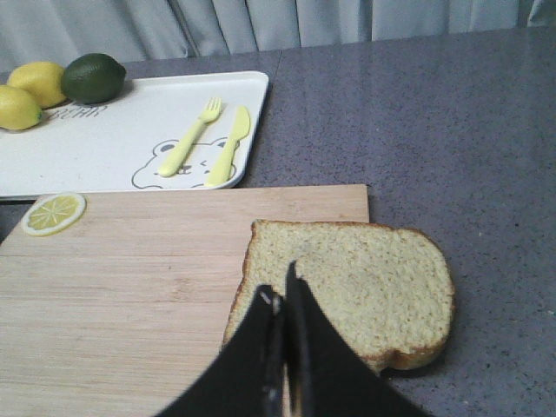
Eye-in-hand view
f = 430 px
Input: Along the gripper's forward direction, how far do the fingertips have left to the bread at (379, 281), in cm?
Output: Approx. 15.2 cm.
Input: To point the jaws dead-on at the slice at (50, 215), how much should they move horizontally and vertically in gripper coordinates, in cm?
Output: Move the gripper 21.6 cm left and 8.6 cm down.
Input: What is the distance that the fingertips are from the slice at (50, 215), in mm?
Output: I'd put it at 360 mm.
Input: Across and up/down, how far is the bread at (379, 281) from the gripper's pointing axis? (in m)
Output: Go 0.066 m right and 0.082 m down.
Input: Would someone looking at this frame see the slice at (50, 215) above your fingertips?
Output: Yes.
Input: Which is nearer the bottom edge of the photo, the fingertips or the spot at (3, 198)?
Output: The fingertips are nearer the bottom of the photo than the spot at (3, 198).
